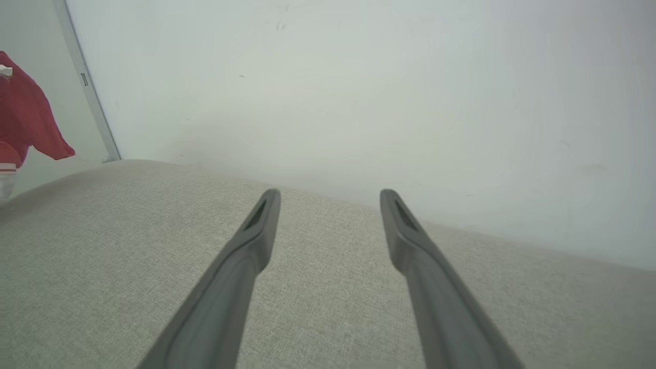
Say the depth of the vertical metal strip near x=87, y=87. Roughly is fine. Reply in plain English.
Estimated at 766 millimetres.
Find the depth of the spot at x=126, y=169. Roughly is fine. Reply in plain English.
Close to 489 millimetres.
What is the depth value of the spot at x=208, y=99? Roughly is fine. Reply in plain English.
Depth: 616 millimetres.
The vertical metal strip near x=87, y=87 and the spot at x=208, y=99: distance? Roughly is fine. Reply in plain English.
Straight line: 503 millimetres.
